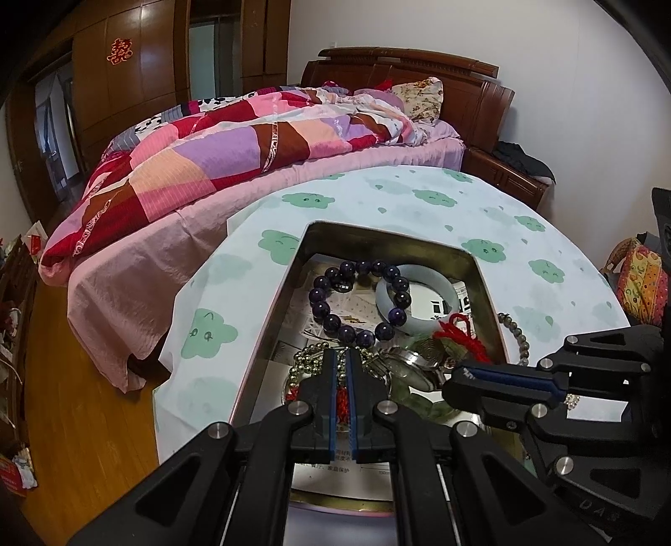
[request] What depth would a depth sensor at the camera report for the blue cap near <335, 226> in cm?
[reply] No blue cap visible.
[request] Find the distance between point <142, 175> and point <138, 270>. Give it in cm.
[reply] 26.7
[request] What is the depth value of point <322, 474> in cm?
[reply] 11.3
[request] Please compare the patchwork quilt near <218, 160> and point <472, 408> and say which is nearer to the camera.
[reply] point <472, 408>
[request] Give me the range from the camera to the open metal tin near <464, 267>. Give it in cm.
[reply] 21.1
